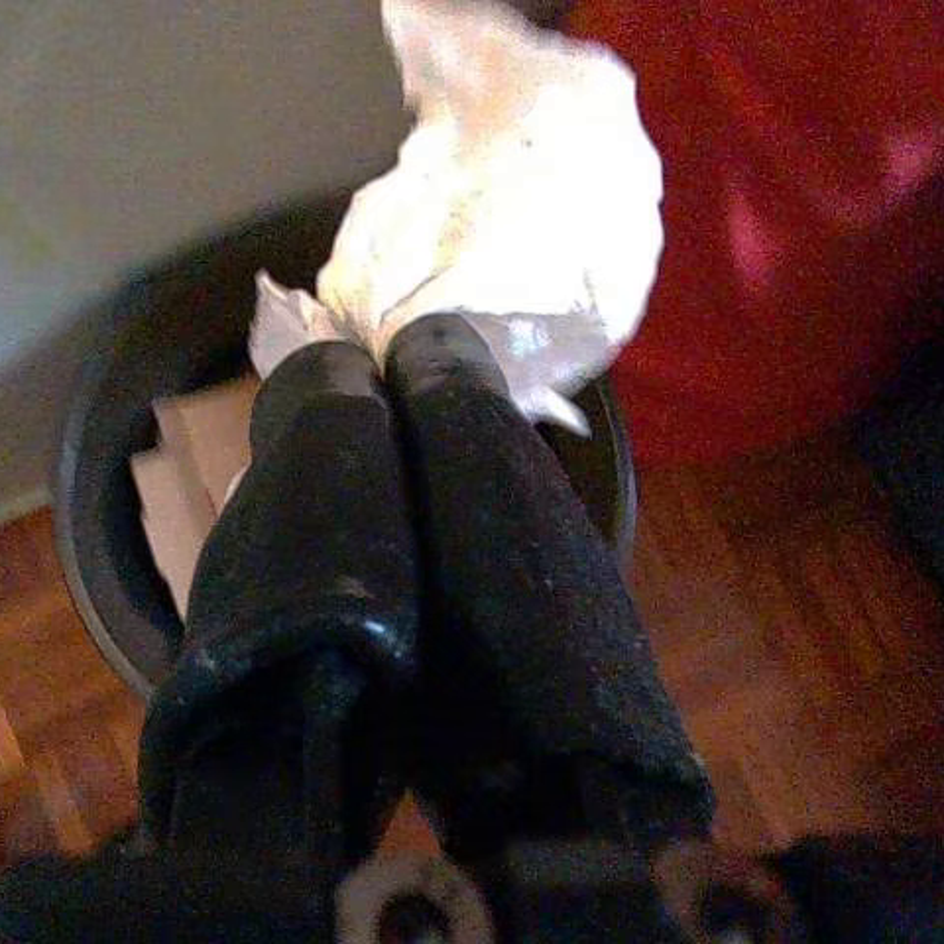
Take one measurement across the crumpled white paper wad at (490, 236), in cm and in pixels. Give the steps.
True size: about 4.9 cm
Edge pixels: (366, 185), (646, 301)
Size in the image = sqrt((646 - 366)^2 + (301 - 185)^2) = 303 px
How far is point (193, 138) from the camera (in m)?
0.317
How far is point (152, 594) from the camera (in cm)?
43.7
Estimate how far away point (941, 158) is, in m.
0.273
